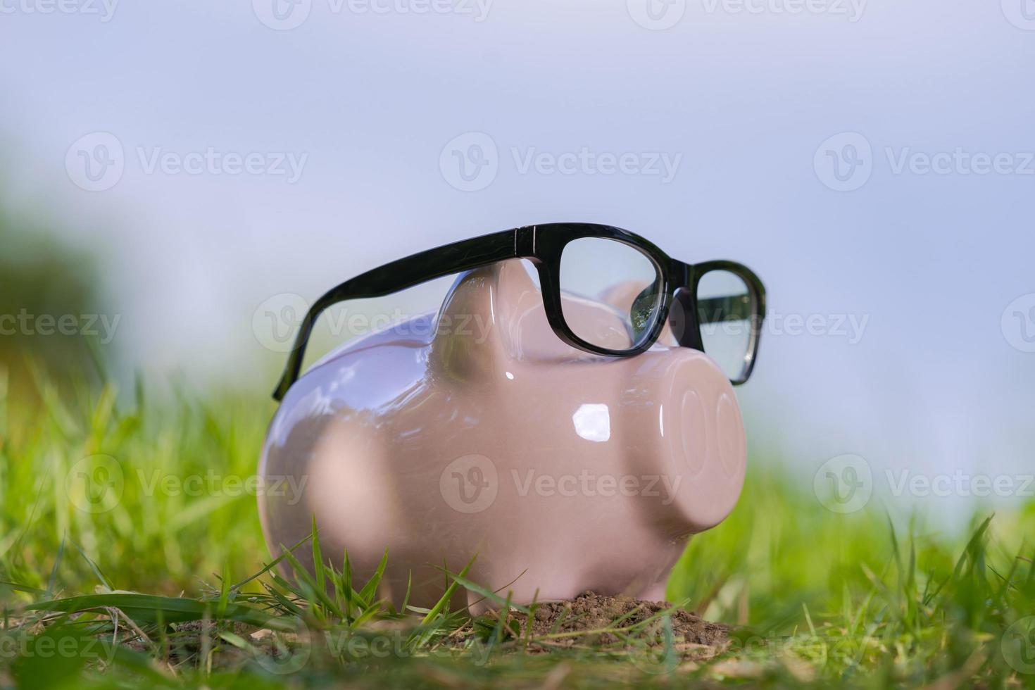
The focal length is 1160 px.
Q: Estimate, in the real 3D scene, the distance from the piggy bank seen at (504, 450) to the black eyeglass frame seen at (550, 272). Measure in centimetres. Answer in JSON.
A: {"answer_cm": 6.4}
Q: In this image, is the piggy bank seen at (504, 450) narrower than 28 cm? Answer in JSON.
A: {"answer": true}
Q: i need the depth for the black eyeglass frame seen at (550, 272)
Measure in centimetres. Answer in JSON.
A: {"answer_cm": 40.7}
